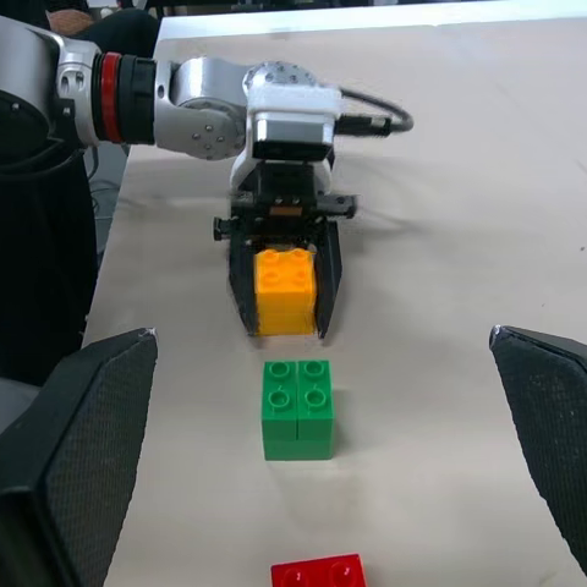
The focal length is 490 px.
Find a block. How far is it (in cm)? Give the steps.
Pixel: (307, 569)
Edge pixels: (272, 570), (362, 570)
Size in pixels = 362 − 272 = 90 px
Real size ≈ 3.1 cm
Depth = focal length × real size ÷ size in pixels = 490 × 3.1 ÷ 90 = 16.9 cm
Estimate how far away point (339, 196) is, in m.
0.30
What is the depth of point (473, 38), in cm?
63.9
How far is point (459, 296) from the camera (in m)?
0.30
